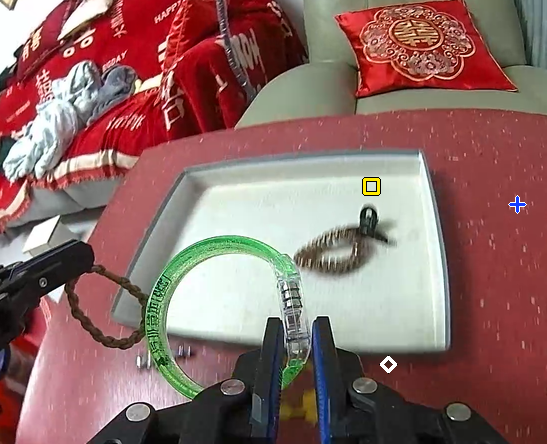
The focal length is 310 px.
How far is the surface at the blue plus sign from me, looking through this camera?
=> 25.2 centimetres
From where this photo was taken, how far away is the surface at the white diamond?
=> 19.8 centimetres
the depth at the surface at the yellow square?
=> 31.9 centimetres
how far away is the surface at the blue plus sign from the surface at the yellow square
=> 16.6 centimetres
